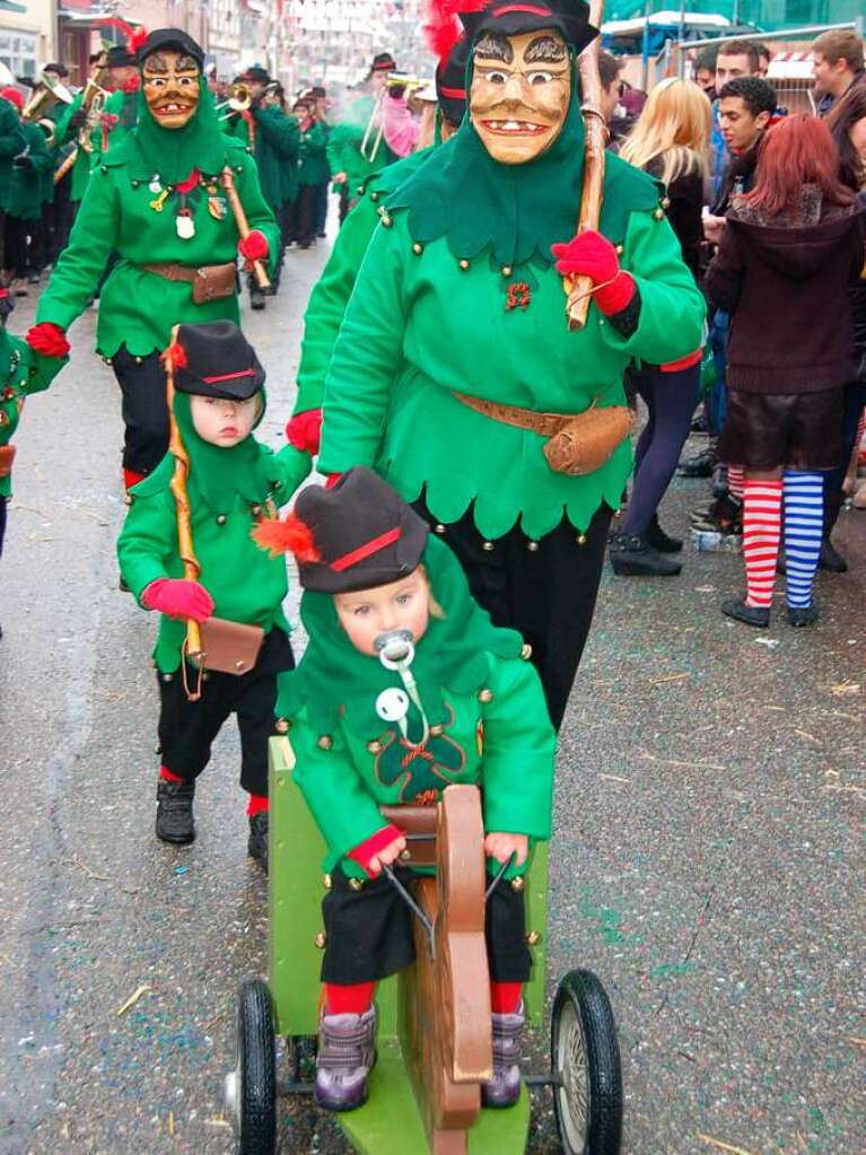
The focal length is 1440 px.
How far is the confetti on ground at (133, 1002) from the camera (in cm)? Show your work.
Opposite edges: (116, 1015), (150, 985)
Real size ≈ 9.8 cm
Size in the image = √((150 - 116)² + (1015 - 985)²) = 45 px
Depth = focal length · real size / size in the image = 1440 · 9.8 / 45 = 313.6 cm
